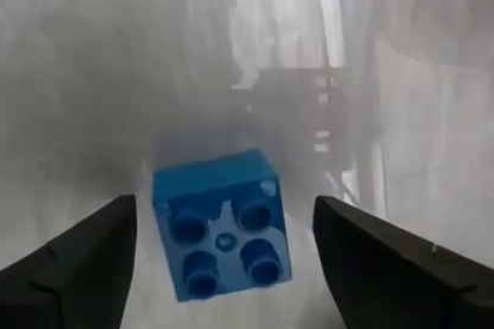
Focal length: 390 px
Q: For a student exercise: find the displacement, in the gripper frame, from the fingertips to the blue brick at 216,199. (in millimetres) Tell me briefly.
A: 4 millimeters left, 9 millimeters up and 8 millimeters back, gripper frame.
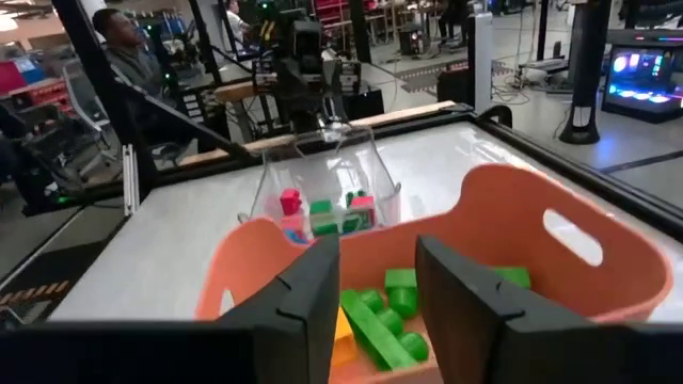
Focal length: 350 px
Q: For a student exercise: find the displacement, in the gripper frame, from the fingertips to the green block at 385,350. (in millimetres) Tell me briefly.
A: 24 millimeters right, 159 millimeters down and 118 millimeters forward, gripper frame.
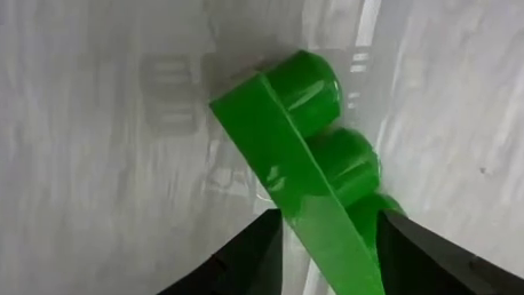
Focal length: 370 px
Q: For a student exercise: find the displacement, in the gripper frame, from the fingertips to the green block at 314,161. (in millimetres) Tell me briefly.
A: 3 millimeters left, 15 millimeters up and 19 millimeters forward, gripper frame.
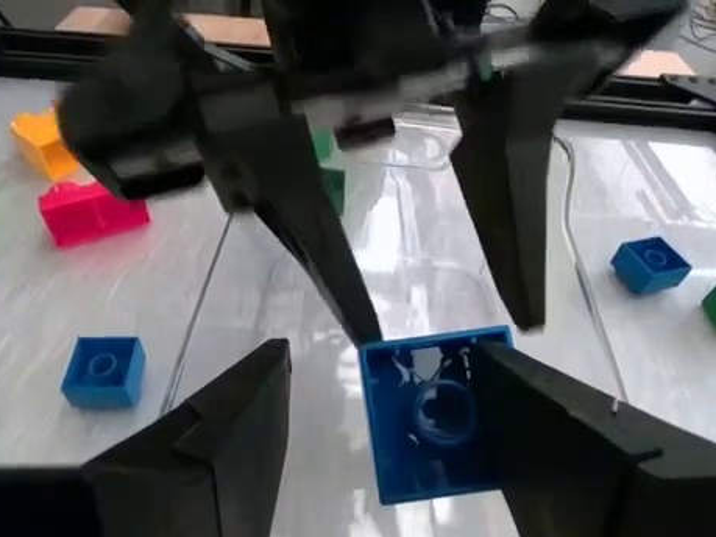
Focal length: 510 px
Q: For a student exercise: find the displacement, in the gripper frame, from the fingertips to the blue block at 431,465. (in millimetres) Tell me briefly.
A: 10 millimeters right, 15 millimeters down and 14 millimeters back, gripper frame.
